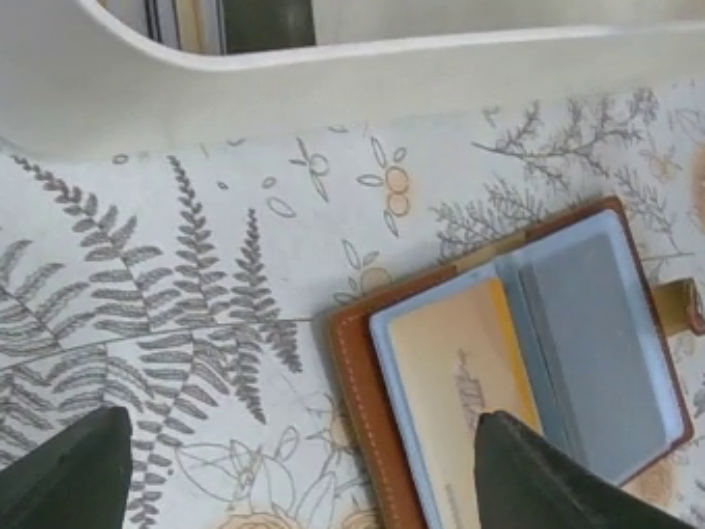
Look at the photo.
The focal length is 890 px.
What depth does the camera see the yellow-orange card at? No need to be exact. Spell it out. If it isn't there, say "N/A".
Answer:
two hundred eighty-two millimetres
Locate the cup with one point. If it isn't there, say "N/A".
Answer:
N/A
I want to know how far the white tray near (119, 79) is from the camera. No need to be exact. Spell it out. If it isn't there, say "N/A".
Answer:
one hundred sixty-seven millimetres
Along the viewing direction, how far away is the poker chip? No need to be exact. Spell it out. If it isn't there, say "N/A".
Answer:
N/A
